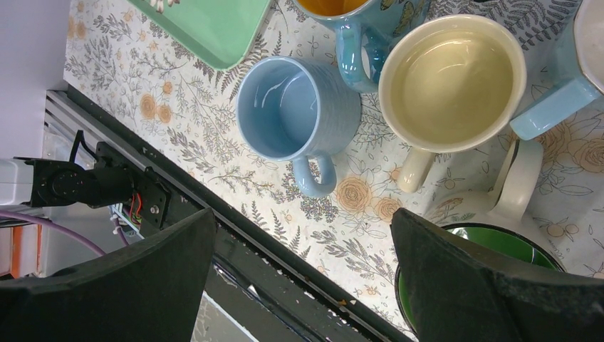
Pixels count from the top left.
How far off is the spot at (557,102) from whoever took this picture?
6.6 inches
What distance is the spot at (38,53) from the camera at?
23.3 inches
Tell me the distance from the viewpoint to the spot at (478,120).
10.2 inches
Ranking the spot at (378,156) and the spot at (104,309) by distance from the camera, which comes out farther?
the spot at (378,156)
